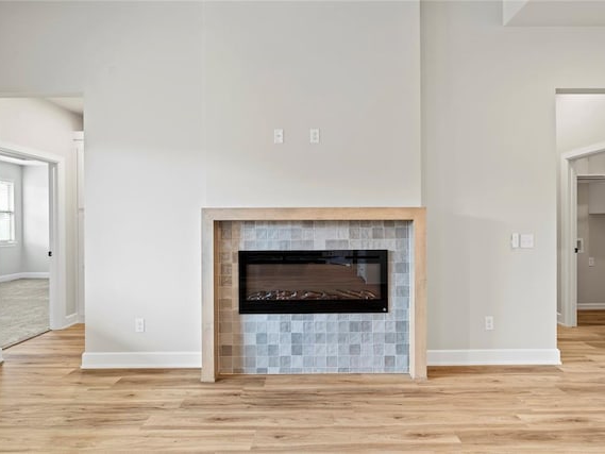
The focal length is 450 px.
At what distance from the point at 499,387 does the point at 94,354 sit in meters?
3.18

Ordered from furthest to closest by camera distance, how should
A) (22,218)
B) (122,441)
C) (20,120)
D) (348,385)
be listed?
(22,218) → (20,120) → (348,385) → (122,441)

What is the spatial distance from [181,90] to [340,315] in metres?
2.24

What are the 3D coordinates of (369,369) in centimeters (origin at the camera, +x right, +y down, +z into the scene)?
(53, 112, 352)

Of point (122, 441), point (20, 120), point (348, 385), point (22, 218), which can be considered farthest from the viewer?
point (22, 218)

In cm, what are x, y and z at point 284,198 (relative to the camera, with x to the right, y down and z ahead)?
(-14, -23, 357)

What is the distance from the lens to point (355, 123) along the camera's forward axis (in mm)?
3549

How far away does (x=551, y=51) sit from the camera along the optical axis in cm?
373

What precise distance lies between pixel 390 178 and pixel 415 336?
1.24m

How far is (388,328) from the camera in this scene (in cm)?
354

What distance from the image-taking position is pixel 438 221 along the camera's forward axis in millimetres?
3735

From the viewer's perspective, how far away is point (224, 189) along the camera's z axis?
359 cm

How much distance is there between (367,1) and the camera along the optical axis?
3.54 m

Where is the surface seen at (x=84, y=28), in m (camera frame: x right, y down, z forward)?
(-1.80, -1.64, 3.79)

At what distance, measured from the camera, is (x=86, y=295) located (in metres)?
3.75

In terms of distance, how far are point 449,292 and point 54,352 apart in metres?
3.61

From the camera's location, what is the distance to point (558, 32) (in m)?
3.72

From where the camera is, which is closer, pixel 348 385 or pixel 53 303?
pixel 348 385

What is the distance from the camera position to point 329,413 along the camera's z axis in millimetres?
2803

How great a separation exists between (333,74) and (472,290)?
2.11m

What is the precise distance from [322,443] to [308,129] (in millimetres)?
2248

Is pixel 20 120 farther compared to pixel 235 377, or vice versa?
pixel 20 120
